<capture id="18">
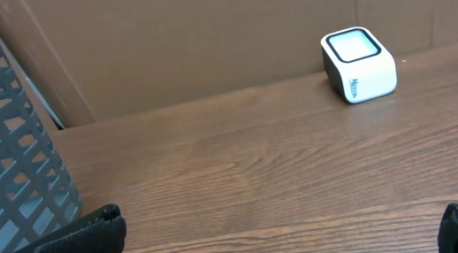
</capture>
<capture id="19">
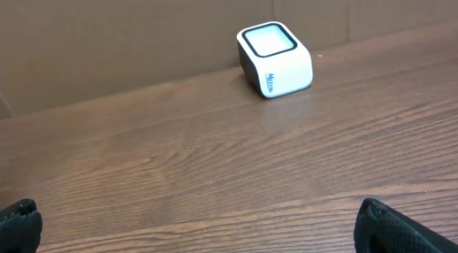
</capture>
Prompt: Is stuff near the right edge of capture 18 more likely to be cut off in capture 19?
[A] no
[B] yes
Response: A

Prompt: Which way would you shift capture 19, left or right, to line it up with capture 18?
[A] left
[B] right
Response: B

